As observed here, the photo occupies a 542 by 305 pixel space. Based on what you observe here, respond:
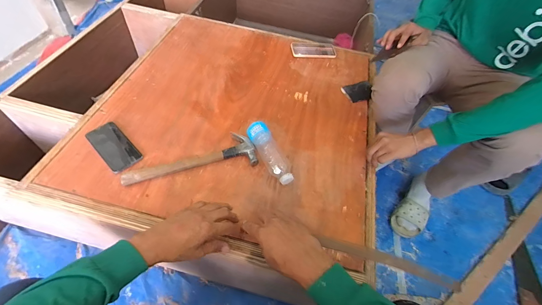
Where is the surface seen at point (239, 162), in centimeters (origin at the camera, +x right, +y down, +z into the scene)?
(-8.1, 2.5, 66.9)

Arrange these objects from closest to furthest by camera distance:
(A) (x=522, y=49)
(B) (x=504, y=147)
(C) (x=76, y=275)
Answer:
(C) (x=76, y=275) < (B) (x=504, y=147) < (A) (x=522, y=49)

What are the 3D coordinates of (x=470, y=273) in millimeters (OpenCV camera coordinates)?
(678, 410, 896)

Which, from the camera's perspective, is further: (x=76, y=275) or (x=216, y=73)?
(x=216, y=73)

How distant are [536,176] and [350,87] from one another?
93.7 cm

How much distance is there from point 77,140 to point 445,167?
3.365ft

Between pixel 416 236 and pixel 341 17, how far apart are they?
121.5 cm

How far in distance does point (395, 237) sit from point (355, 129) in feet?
1.434

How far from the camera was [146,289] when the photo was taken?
78.1cm

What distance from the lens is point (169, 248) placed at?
1.420 ft

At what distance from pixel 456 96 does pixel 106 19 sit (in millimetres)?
1270

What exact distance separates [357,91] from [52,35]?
5.343 feet

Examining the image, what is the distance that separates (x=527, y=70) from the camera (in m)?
0.683

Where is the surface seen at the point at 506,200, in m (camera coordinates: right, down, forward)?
(0.922, 0.187, 1.032)

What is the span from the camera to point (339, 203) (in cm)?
63.1

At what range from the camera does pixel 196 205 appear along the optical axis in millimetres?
517

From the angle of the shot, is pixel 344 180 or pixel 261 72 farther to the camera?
pixel 261 72

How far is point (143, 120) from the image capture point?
72.6 cm

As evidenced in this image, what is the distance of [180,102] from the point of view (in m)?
0.782

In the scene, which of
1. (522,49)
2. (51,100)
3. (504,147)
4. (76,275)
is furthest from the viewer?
(51,100)

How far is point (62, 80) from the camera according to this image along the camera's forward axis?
2.949 feet

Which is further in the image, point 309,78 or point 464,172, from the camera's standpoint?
point 309,78

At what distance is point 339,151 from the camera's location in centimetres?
71.7
